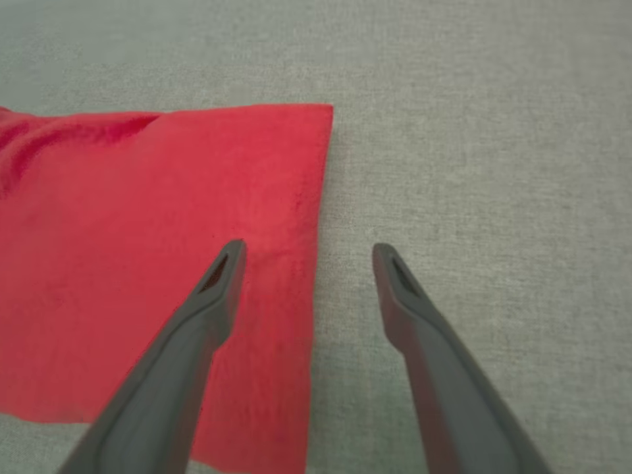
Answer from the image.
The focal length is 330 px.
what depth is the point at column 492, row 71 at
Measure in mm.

177 mm

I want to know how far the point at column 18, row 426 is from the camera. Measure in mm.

150 mm

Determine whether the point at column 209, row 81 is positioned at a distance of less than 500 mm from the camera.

yes

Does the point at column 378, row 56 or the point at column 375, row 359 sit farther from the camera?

the point at column 378, row 56

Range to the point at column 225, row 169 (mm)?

146 mm

